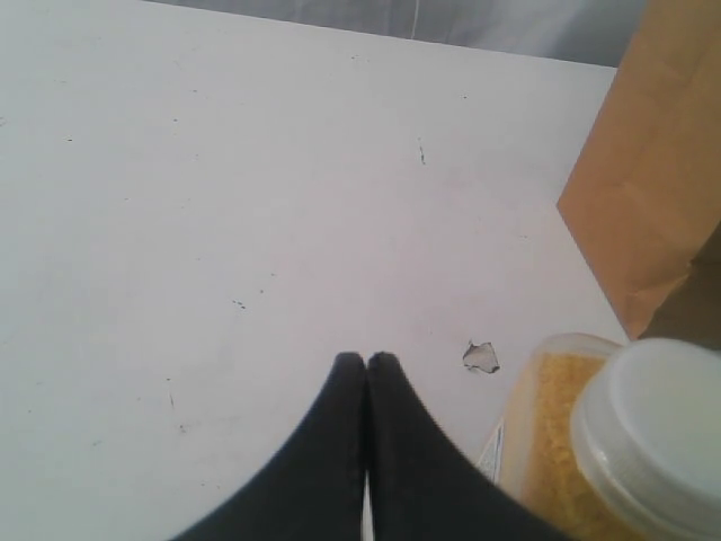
The camera is separated from the spot at (548,432) by 14.0cm.
The camera is separated from the spot at (526,197) by 44.8cm.
The camera is separated from the spot at (700,134) by 28.1cm.
